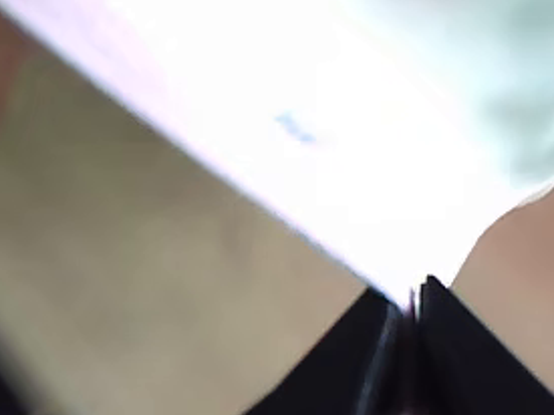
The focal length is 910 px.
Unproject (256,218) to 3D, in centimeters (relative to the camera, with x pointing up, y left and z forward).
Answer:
(-0.4, 0.8, 36.8)

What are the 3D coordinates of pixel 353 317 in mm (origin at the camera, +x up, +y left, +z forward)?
(-14, -10, 116)

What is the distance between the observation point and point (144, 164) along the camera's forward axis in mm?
377

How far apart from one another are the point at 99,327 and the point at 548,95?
19.8cm

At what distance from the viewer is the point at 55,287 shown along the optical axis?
0.373 m

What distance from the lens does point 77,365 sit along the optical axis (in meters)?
0.366

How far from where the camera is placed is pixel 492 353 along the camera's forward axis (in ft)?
0.343

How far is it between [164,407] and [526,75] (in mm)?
190

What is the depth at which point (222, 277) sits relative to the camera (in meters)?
0.365

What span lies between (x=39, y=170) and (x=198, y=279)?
7.9cm

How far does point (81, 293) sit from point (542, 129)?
0.192 m

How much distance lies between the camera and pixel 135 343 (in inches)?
14.37

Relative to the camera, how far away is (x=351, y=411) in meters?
0.093

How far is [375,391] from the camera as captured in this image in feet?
0.332

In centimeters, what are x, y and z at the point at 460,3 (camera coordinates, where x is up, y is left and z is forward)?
(8.4, -7.5, 36.6)

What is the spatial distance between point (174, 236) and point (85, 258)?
0.115 feet

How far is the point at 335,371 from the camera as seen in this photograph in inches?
4.00

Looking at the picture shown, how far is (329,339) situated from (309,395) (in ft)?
0.049
